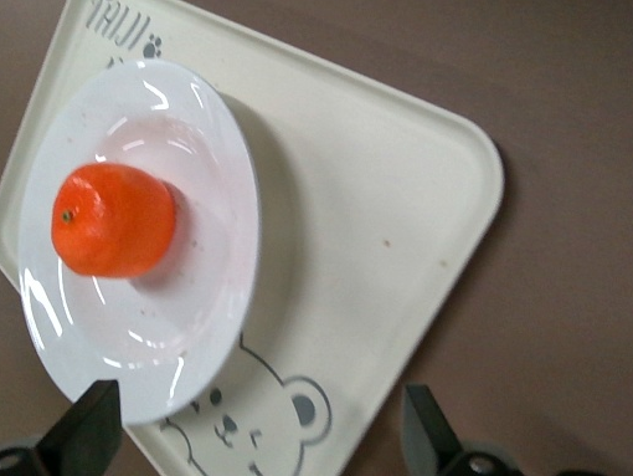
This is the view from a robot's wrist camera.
The camera sees the point at [271, 379] at a depth of 268 mm.
The camera sees the point at [510, 445] at a depth of 209 mm.
The camera sees the point at [322, 323] at a depth of 253 mm.
The camera sees the point at [489, 471] at a depth of 104 mm.
The camera sees the point at [329, 148] at a depth of 257 mm.
The camera sees the point at [374, 260] at a depth of 240 mm.
